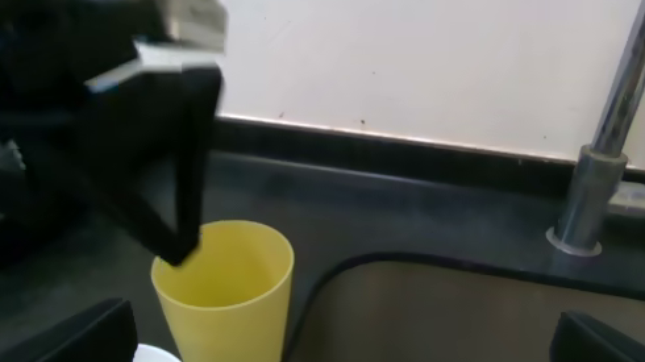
**For pixel 323,200 and pixel 121,4, whose distance to the camera is larger?**
pixel 323,200

**What's the z-distance of pixel 567,292 from the camera, in cm? A rough figure will do.**
roughly 33 centimeters

**From where this photo was taken, how far away is the faucet at 614,136, in cm? A rough figure will do.**
roughly 33 centimeters

**Measured from the camera, is pixel 370,317 farther than pixel 331,192?**
nope

**The faucet at 614,136 is how far from pixel 121,4, in cm? A rough figure will do.**
roughly 35 centimeters

**What is the depth value of pixel 54,270, in cm? A rough figure will do.**
roughly 35 centimeters

**the depth at pixel 611,133, in cm? A rough figure will do.**
roughly 33 centimeters

